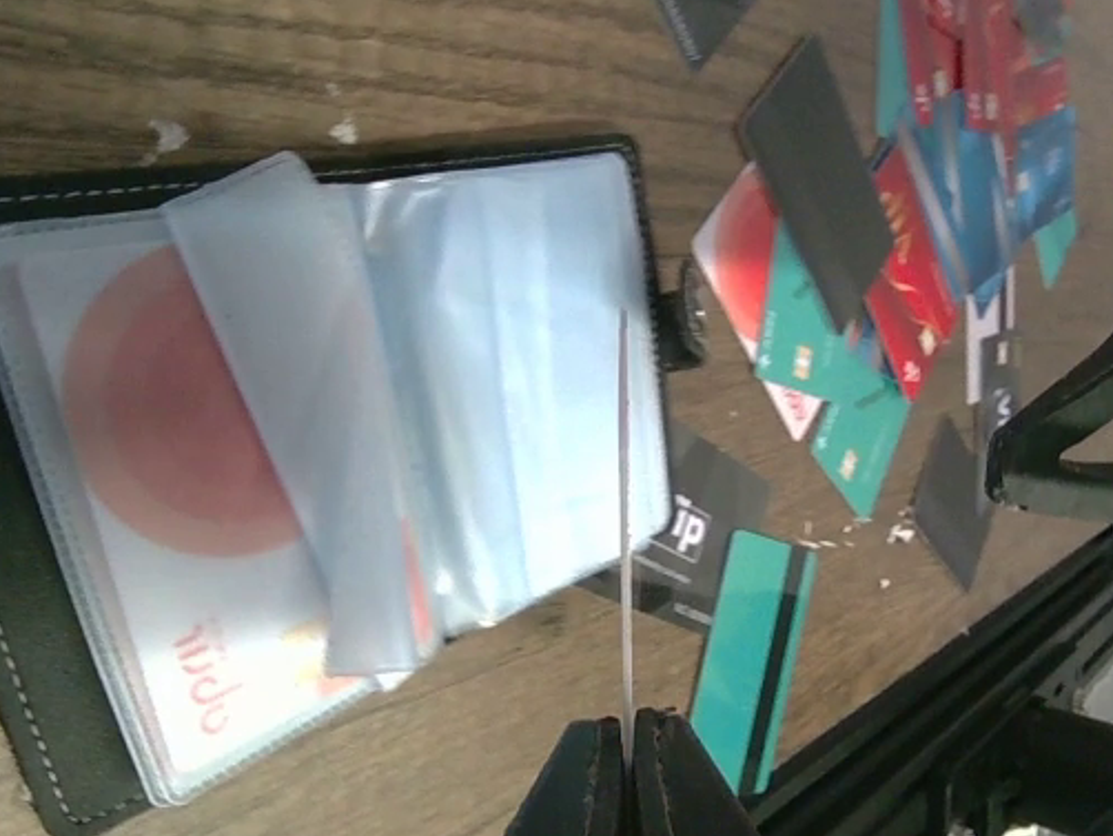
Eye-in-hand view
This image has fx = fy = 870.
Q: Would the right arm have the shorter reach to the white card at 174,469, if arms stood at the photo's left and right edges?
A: no
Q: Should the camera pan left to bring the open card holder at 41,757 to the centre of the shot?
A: yes
